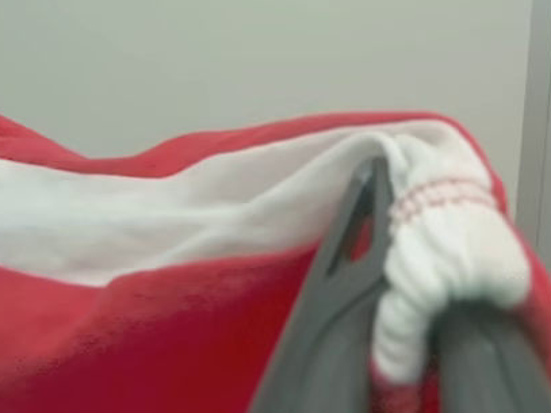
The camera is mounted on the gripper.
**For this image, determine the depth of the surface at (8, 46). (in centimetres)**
72.4 cm

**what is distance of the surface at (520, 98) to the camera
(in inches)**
19.5 in

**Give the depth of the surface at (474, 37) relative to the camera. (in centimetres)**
50.1 cm

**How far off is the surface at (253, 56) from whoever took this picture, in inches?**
23.4 in

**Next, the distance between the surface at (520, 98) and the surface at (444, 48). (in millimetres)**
74 mm

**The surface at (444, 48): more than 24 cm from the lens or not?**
Yes

